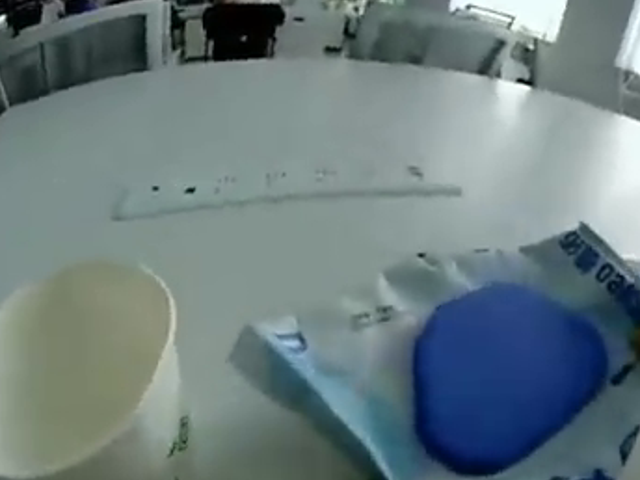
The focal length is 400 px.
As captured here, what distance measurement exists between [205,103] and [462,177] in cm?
36.1

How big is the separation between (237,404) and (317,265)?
0.102m

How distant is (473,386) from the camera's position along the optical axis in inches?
5.65

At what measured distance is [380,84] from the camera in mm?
589

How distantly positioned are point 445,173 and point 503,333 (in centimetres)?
20.9

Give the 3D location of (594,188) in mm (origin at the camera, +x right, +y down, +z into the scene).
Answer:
(291, -68, 353)

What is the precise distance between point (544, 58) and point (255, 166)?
113.4cm

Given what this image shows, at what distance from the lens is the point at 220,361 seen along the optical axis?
18.7cm

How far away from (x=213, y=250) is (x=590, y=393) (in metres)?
0.234

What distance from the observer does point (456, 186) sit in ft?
1.067

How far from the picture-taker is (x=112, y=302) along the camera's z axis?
11.5 cm

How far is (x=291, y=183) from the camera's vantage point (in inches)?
12.66

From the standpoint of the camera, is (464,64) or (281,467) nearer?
(281,467)

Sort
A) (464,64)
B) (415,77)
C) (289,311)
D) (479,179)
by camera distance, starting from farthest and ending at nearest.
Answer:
(464,64), (415,77), (479,179), (289,311)

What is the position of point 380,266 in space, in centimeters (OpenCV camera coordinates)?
(3.7, 1.7, 24.0)

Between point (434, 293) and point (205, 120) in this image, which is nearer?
point (434, 293)

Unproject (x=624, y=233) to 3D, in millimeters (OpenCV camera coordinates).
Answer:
(276, -17, 286)

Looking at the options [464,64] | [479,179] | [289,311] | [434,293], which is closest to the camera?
[434,293]

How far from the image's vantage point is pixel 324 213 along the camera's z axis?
0.945 ft

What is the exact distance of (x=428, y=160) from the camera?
1.194 feet

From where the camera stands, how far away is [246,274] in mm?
237

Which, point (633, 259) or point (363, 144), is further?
point (363, 144)

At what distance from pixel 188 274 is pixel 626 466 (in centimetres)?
26.8
